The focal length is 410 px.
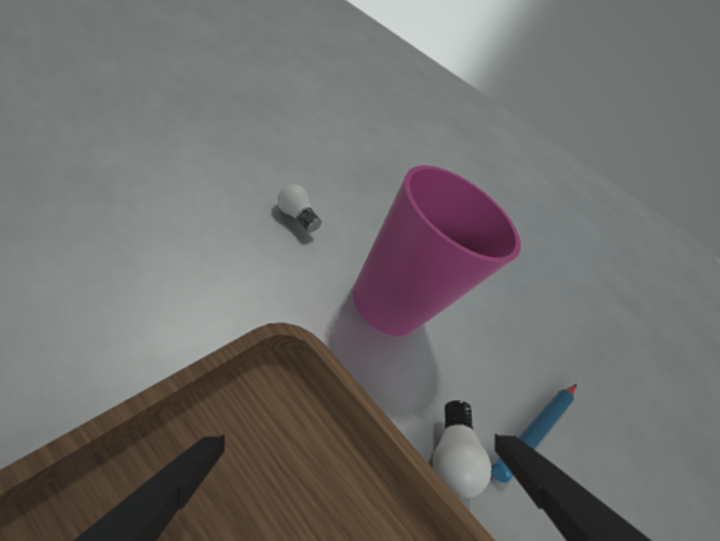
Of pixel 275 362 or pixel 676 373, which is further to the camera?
pixel 676 373

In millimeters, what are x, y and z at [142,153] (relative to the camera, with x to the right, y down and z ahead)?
(-134, -72, 252)

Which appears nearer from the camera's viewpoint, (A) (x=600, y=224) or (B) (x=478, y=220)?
(B) (x=478, y=220)

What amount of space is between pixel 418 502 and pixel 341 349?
80mm

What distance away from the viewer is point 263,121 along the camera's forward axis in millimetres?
337

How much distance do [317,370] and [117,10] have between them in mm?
362

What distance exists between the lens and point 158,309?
0.191 m

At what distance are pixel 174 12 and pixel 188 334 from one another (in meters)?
0.357

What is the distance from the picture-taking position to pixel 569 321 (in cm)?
34.9

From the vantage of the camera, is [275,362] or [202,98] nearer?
[275,362]

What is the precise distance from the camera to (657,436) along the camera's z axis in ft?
0.985

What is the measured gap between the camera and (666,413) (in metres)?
0.325

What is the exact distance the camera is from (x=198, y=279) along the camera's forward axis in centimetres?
21.1

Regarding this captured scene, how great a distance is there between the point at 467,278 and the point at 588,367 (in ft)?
0.597

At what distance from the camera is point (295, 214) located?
26.4cm

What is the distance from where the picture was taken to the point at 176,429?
160 millimetres

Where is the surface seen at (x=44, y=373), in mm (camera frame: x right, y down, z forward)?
(-119, 39, 154)
